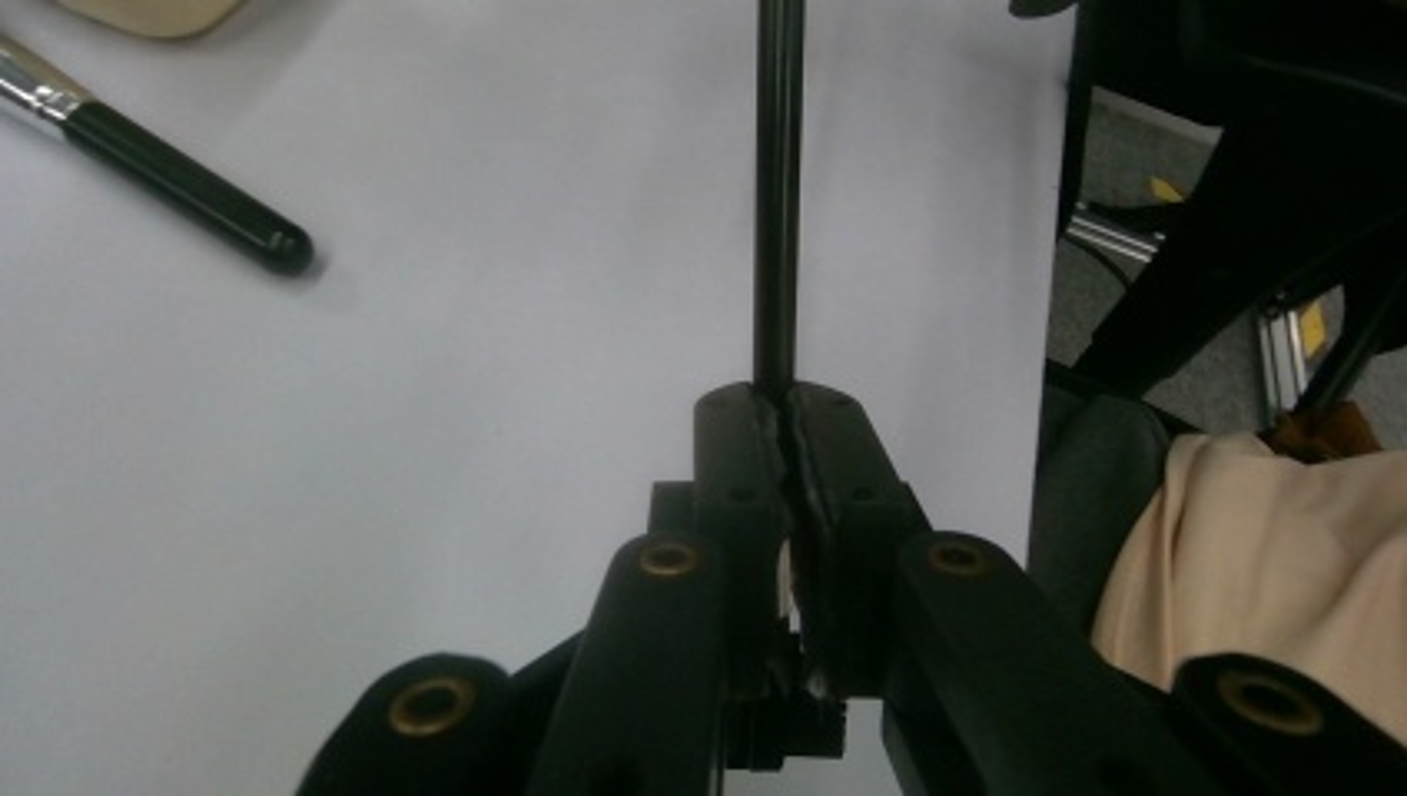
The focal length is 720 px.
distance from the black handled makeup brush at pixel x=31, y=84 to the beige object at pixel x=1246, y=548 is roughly 44.5 centimeters
